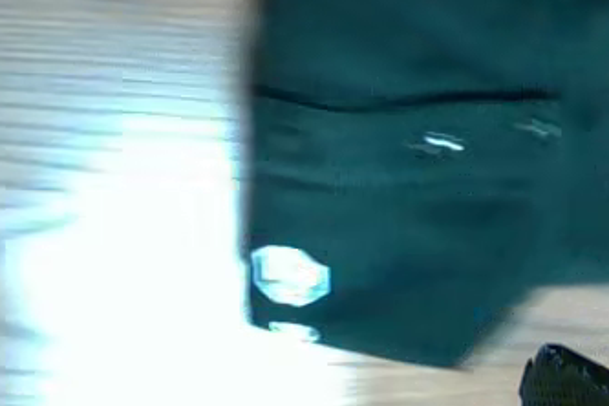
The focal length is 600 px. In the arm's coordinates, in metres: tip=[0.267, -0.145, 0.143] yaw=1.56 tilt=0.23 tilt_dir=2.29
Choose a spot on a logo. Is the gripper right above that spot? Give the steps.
Logo: pixel (291, 275)
Going straight down, the gripper lands at: (178, 139)
Error right in the picture ≈ 0.038 m
Error up in the picture ≈ -0.042 m
Picture right, in the arm's axes = (cos(yaw), sin(yaw)) = (cos(1.56), sin(1.56)) = (0.011, 1.000)
Picture up, in the arm's axes = (-sin(yaw), cos(yaw)) = (-1.000, 0.011)
Move = error right × picture right + error up × picture up = 0.038 × (0.011, 1.000) + (-0.042) × (-1.000, 0.011) = (0.042, 0.038) m
Target = tip + move = (0.267, -0.145) + (0.042, 0.038) = (0.309, -0.107) m
Distance to move = √(0.042² + 0.038²) = 0.057 m
Lined up (within 0.02 m)? 0.057 ≥ 0.02, so no
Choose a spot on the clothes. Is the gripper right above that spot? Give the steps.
Clothes: pixel (487, 114)
Going straight down, the gripper lands at: (178, 139)
Error right in the picture ≈ 0.101 m
Error up in the picture ≈ 0.019 m
Picture right, in the arm's axes = (cos(yaw), sin(yaw)) = (cos(1.56), sin(1.56)) = (0.011, 1.000)
Picture up, in the arm's axes = (-sin(yaw), cos(yaw)) = (-1.000, 0.011)
Move = error right × picture right + error up × picture up = 0.101 × (0.011, 1.000) + 0.019 × (-1.000, 0.011) = (-0.018, 0.101) m
Target = tip + move = (0.267, -0.145) + (-0.018, 0.101) = (0.249, -0.044) m
Distance to move = √((-0.018)² + 0.101²) = 0.103 m
Lined up (within 0.02 m)? 0.103 ≥ 0.02, so no
